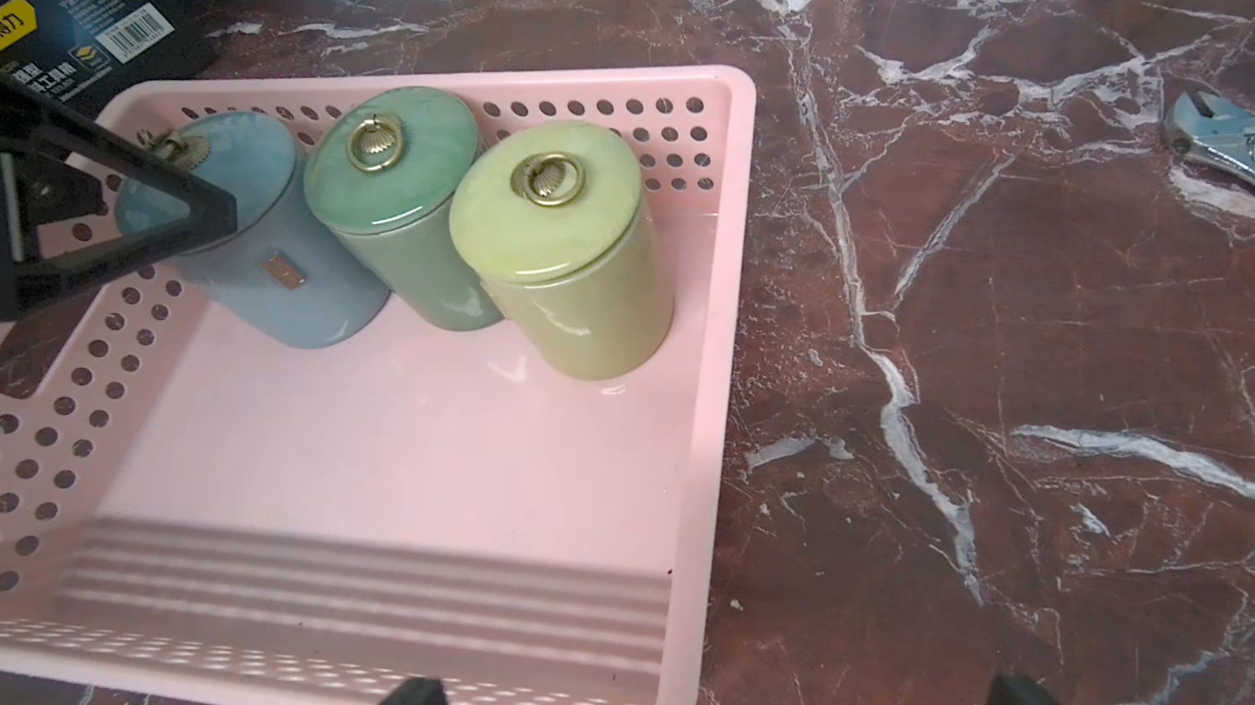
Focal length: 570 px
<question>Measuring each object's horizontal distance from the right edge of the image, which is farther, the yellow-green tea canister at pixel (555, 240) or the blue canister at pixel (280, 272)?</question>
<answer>the blue canister</answer>
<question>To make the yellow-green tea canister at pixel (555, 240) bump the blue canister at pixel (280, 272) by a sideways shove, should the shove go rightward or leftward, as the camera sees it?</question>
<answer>leftward</answer>
